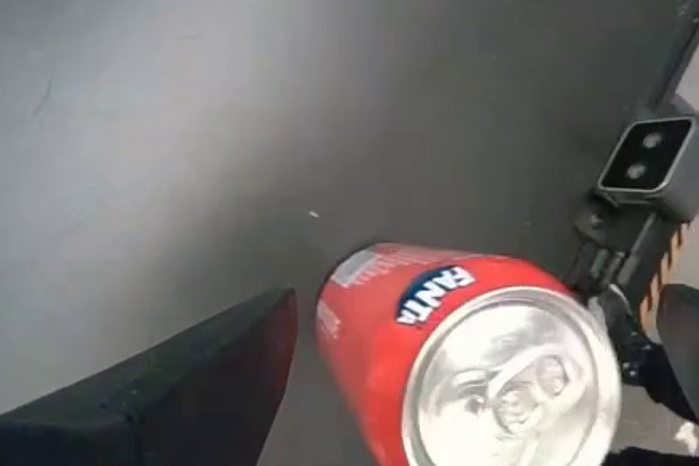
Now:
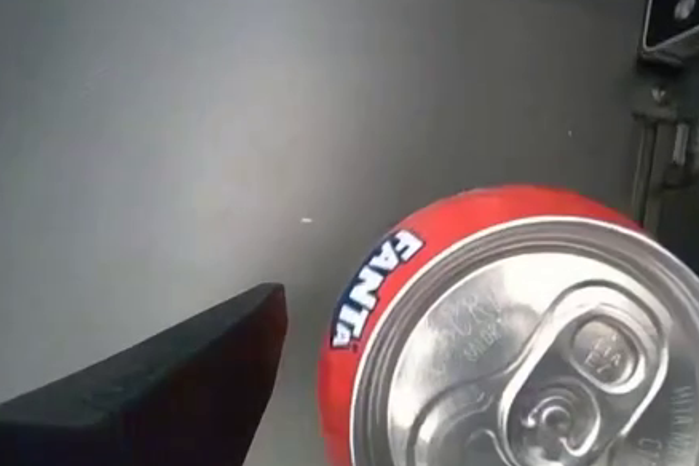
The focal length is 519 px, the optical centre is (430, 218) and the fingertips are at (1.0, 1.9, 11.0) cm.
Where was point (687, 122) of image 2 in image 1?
[608, 249]
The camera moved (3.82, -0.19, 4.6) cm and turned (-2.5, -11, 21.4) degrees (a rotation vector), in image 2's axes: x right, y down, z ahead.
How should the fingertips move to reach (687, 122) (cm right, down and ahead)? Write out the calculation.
Same point in image 1: (608, 249)
Lens distortion: small
Without the rotation = (608, 249) rotated by (2.5, 11, -21.4) degrees = (721, 136)
Disparity in x = 721 − 687 = 34 px
Pixels from centre = 721 − 430 = 291 px
Depth = (focal length × move right − pixels from centre × move ahead) ÷ disparity = (519 × 3.82 − 291 × 4.6) ÷ 34 = (1982.58 − 1338.6) ÷ 34 = 643.98 ÷ 34 = 18.9 cm
Right of the camera = (x − centre x) × depth ÷ focal length = (687 − 430) × 18.9 ÷ 519 = 9.4 cm
Down from the camera = (y − centre y) × depth ÷ focal length = (122 − 218) × 18.9 ÷ 519 = -3.5 cm
From the fingertips = (right, down, depth) − fingertips = (9.4, -3.5, 18.9) − (1.0, 1.9, 11.0) = (8.4, -5.4, 7.9) cm
Between the fingers? no
